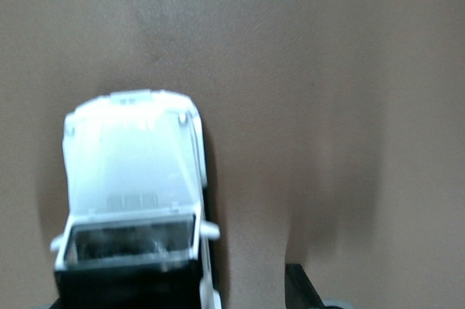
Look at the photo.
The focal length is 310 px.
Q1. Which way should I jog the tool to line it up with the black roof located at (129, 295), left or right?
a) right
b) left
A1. b) left

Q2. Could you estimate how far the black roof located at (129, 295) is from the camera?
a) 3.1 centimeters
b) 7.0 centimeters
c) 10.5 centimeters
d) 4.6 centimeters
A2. c) 10.5 centimeters

